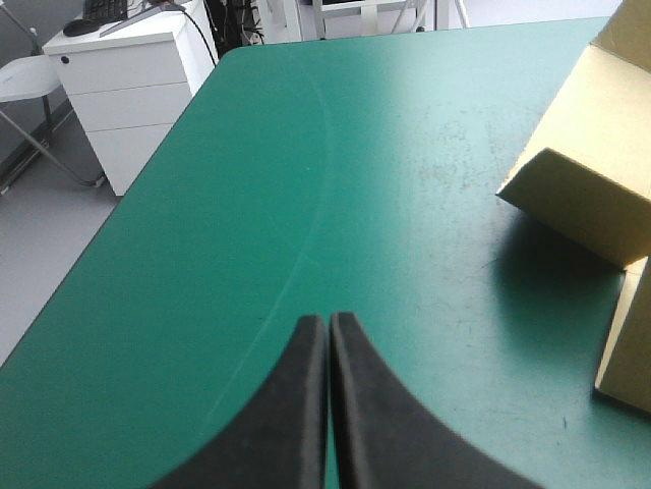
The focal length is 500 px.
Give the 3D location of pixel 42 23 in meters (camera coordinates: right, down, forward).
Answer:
(-1.247, -0.875, 2.272)

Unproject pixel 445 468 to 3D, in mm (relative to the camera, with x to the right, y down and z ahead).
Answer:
(15, 30, 61)

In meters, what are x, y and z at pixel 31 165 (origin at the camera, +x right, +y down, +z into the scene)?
(-1.278, -0.238, 2.237)

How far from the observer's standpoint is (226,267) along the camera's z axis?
0.401 metres

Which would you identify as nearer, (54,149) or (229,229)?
(229,229)

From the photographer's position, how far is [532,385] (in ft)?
0.960

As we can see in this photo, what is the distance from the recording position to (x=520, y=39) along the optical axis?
651mm

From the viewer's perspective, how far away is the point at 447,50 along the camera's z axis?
65.5 centimetres

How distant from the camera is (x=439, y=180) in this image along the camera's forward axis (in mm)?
450

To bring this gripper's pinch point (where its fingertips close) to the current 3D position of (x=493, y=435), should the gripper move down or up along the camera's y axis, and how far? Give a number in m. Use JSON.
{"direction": "down", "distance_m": 0.085}

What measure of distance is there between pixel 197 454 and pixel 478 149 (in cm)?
45.5

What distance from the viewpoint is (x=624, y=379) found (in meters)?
0.275

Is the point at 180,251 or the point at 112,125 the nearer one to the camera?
the point at 180,251

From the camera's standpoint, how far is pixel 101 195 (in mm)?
1974

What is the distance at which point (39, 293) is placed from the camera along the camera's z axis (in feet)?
5.252

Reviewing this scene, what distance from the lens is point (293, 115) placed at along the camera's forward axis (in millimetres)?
578

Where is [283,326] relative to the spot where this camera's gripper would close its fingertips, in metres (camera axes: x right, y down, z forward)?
(-0.028, 0.043, 0.228)

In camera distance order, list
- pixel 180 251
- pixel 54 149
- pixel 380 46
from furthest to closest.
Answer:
pixel 54 149 > pixel 380 46 > pixel 180 251

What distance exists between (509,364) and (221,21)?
2161 millimetres

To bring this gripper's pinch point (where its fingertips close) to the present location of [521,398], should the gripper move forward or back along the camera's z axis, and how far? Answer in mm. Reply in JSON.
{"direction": "forward", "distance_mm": 168}

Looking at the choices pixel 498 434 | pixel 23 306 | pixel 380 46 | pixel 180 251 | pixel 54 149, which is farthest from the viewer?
pixel 54 149

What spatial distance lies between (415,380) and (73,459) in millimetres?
206

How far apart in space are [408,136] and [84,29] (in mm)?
1409

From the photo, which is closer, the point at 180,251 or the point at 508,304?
the point at 508,304

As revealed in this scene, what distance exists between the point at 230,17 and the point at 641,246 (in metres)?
2.135

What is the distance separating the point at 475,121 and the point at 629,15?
153 mm

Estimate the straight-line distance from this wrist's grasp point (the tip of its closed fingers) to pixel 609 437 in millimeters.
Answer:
224
